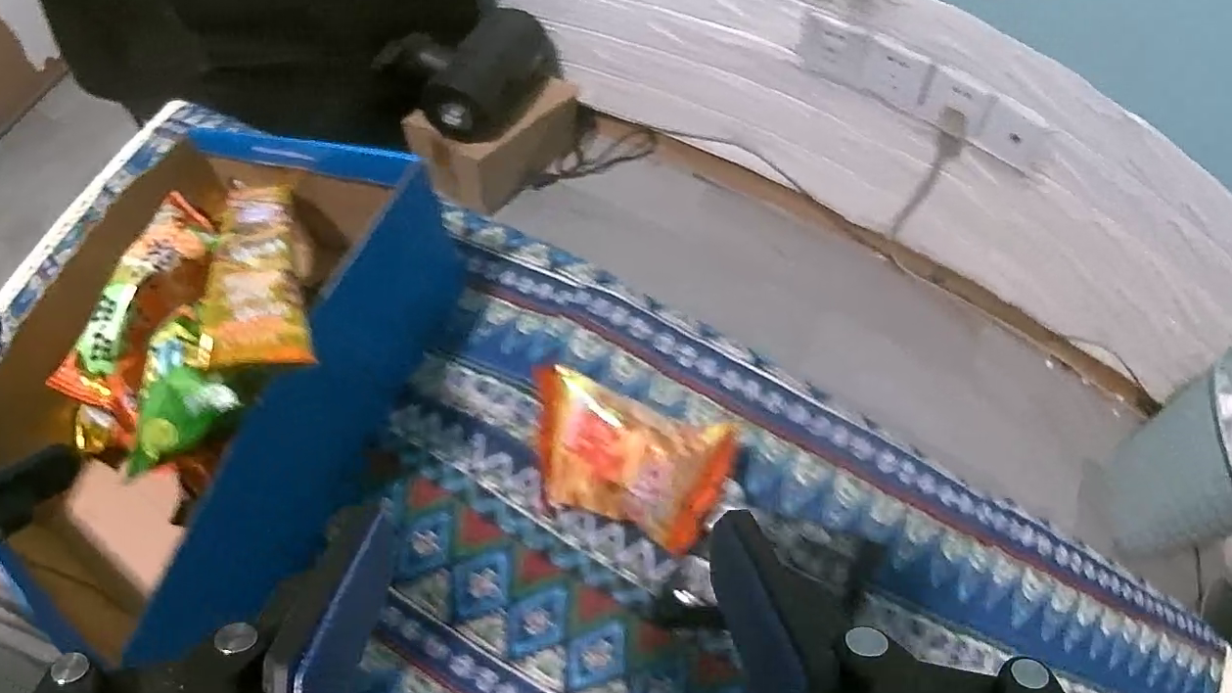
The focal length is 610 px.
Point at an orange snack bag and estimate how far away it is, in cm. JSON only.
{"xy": [632, 456], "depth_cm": 26.2}
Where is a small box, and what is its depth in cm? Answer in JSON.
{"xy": [496, 158], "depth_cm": 84.3}
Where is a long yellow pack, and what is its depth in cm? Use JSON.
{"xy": [250, 295], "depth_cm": 22.3}
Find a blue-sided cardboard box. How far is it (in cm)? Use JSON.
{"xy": [341, 403], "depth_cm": 29.6}
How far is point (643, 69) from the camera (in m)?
0.83
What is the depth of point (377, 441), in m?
0.34
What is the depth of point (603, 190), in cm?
92.0
